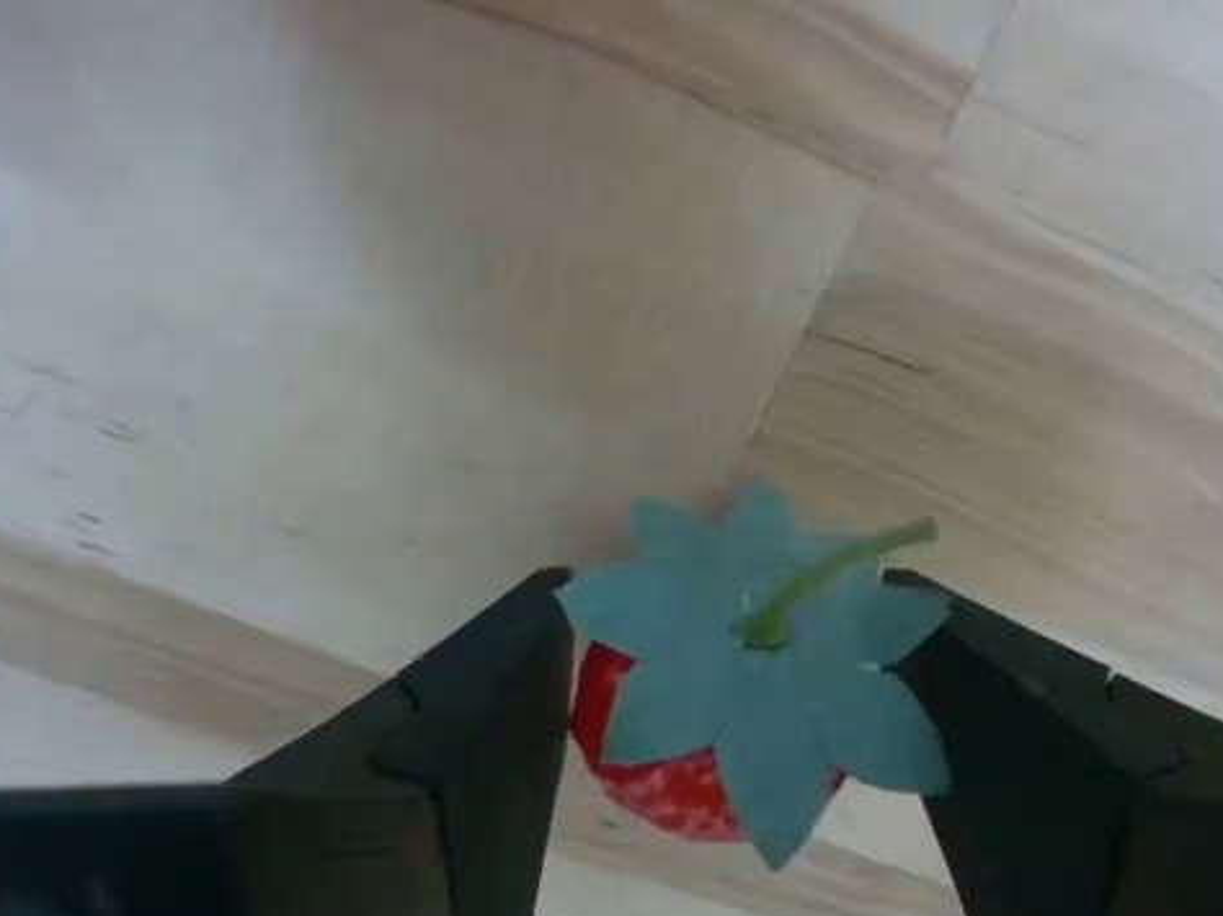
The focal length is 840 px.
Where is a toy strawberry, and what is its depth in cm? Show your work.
Position in the image: (741, 700)
Edges: (741, 495), (782, 864)
Size in the image = sqrt((782 - 741)^2 + (864 - 495)^2) = 371 px
Real size ≈ 4.3 cm
Depth = focal length * real size / size in the image = 840 * 4.3 / 371 = 9.7 cm
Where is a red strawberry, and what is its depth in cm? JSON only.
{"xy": [666, 790], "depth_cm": 9.7}
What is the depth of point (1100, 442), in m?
0.109
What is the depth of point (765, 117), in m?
0.097
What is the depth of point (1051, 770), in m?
0.070
